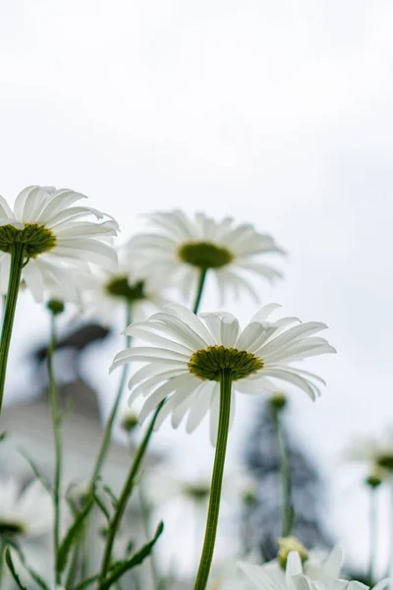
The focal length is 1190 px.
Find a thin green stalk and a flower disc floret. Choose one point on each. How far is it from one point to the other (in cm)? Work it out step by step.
Thin green stalk: pixel (137, 464), depth: about 44.5 cm
Flower disc floret: pixel (223, 362), depth: about 41.8 cm
Offset across the image: about 5.1 cm
Depth offset = 44.5 - 41.8 = 2.7 cm
Total distance = sqrt(offset across the image^2 + depth offset^2) = sqrt(5.1^2 + 2.7^2) = 5.8 cm
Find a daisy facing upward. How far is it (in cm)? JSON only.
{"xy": [203, 253], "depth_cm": 60.0}
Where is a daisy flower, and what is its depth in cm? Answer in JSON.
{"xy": [215, 355], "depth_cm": 42.1}
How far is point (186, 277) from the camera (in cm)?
60.9
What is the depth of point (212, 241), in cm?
59.9
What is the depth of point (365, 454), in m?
0.829
